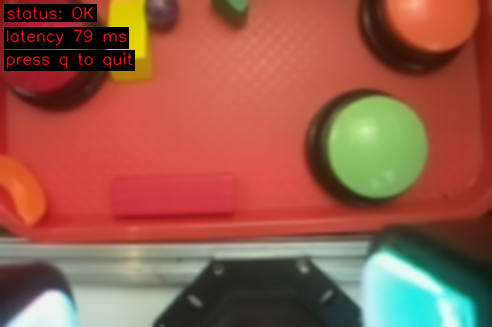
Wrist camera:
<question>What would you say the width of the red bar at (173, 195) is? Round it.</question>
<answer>1 inch</answer>
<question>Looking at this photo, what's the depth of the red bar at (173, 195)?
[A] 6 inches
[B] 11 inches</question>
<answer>[B] 11 inches</answer>
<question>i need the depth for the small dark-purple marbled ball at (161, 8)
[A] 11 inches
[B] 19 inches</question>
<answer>[A] 11 inches</answer>
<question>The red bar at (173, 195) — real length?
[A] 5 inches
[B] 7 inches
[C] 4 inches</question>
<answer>[C] 4 inches</answer>
